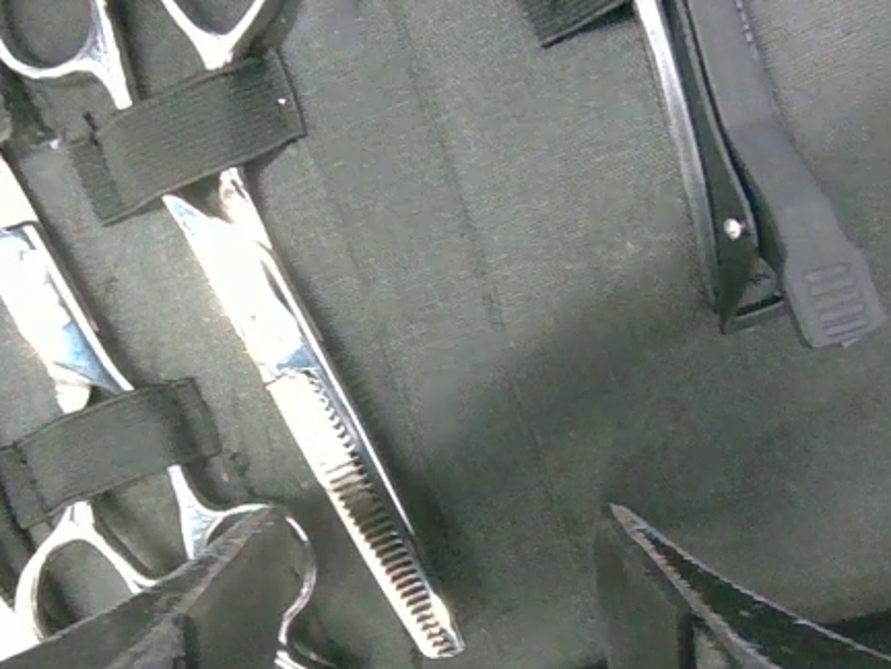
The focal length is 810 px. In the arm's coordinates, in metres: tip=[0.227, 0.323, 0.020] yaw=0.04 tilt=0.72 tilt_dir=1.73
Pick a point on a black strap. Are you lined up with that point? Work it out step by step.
Black strap: at (120, 440)
Spot straight below the gripper: (449, 515)
Offset right in the picture ≈ -0.060 m
Offset up in the picture ≈ 0.016 m
Picture right, in the arm's axes = (cos(yaw), sin(yaw)) = (cos(0.04), sin(0.04)) = (0.999, 0.040)
Picture up, in the arm's axes = (-sin(yaw), cos(yaw)) = (-0.040, 0.999)
Move = offset right × picture right + offset up × picture up = -0.060 × (0.999, 0.040) + 0.016 × (-0.040, 0.999) = (-0.061, 0.014) m
New position = tip + move = (0.227, 0.323) + (-0.061, 0.014) = (0.166, 0.337) m
Distance to move = √((-0.061)² + 0.014²) = 0.063 m
Lined up (within 0.02 m)? 0.063 ≥ 0.02, so no
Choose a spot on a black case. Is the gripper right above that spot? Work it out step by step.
Black case: at (479, 219)
Spot straight below the gripper: (449, 515)
Offset right in the picture ≈ 0.006 m
Offset up in the picture ≈ 0.057 m
Picture right, in the arm's axes = (cos(yaw), sin(yaw)) = (cos(0.04), sin(0.04)) = (0.999, 0.040)
Picture up, in the arm's axes = (-sin(yaw), cos(yaw)) = (-0.040, 0.999)
Move = offset right × picture right + offset up × picture up = 0.006 × (0.999, 0.040) + 0.057 × (-0.040, 0.999) = (0.004, 0.057) m
New position = tip + move = (0.227, 0.323) + (0.004, 0.057) = (0.231, 0.380) m
Distance to move = √(0.004² + 0.057²) = 0.057 m
Lined up (within 0.02 m)? 0.057 ≥ 0.02, so no
